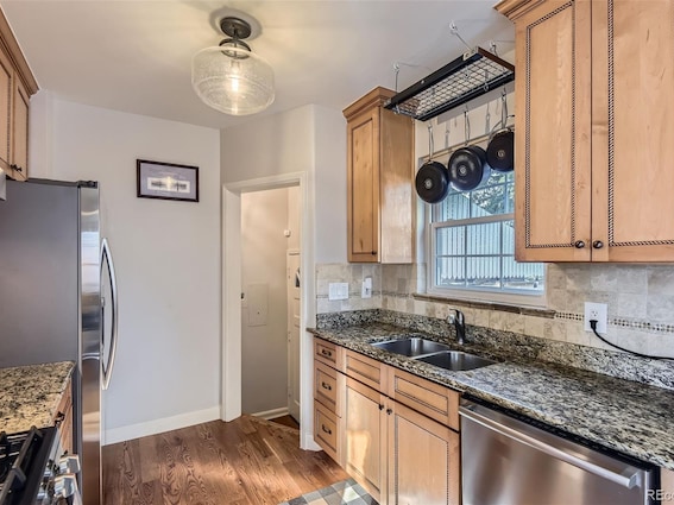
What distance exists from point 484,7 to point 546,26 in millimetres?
291

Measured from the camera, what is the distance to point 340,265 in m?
2.84

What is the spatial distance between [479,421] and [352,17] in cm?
181

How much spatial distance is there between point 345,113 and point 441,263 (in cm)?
131

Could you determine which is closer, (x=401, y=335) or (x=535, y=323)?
(x=535, y=323)

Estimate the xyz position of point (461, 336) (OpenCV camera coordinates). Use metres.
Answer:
(0.73, 0.49, 2.18)

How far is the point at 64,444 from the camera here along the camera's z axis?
1.61 meters

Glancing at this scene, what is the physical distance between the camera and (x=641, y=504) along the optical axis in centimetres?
103

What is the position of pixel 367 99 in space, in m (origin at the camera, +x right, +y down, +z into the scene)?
(0.21, -1.04, 2.56)

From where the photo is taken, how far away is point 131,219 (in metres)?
2.93

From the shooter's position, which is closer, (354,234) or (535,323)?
(535,323)

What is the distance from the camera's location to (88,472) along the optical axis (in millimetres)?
1907

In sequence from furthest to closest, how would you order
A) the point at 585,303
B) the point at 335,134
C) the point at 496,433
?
the point at 335,134 > the point at 585,303 > the point at 496,433

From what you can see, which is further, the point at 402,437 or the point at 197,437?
the point at 197,437

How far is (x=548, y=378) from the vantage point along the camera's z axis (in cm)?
155

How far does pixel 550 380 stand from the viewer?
1.52 meters

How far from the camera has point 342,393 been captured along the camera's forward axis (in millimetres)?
2351

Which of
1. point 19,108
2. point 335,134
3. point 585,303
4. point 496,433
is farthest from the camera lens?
point 335,134

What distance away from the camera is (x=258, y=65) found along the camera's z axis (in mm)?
1705

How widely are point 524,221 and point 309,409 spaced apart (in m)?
1.99

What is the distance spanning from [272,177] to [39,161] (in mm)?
1508

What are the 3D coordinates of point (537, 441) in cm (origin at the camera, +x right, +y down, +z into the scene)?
(67, 63, 125)

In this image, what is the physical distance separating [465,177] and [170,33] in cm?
171
